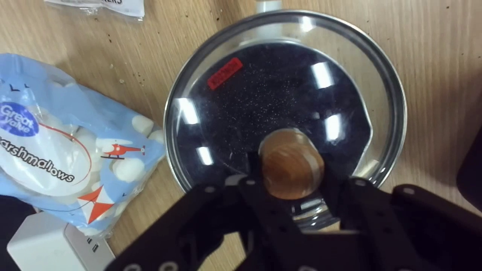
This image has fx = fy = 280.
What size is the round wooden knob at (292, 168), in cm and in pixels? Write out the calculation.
Physical size ≈ 4.1 cm
Opposite edges: (286, 128), (298, 198)
Size in pixels = √((298 - 286)² + (198 - 128)²) = 71 px
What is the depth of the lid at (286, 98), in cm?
18.5
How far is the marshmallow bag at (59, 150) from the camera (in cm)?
28.2
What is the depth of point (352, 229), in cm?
10.9
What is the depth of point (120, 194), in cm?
28.5
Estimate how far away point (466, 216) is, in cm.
10.2
